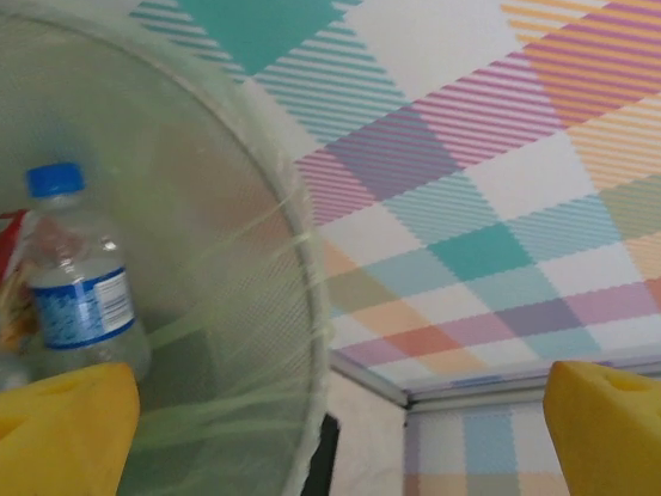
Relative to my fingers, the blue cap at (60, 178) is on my left.
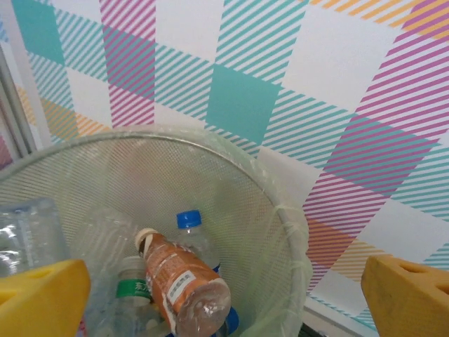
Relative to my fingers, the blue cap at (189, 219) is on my left.
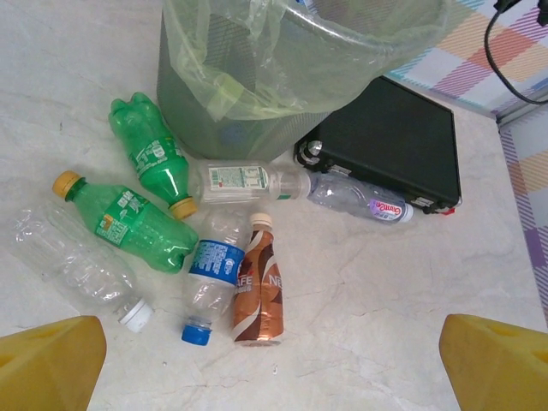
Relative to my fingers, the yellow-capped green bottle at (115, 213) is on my left.
